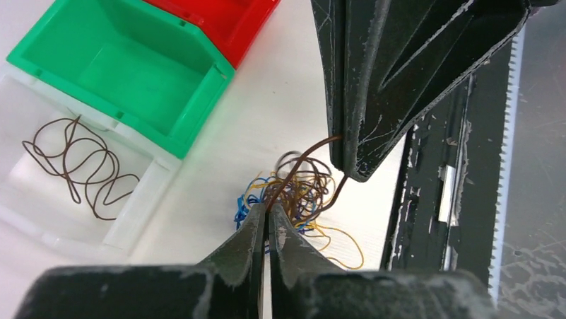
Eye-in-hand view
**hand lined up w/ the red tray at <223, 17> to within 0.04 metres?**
No

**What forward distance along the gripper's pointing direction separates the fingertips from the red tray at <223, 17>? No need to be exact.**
0.33 metres

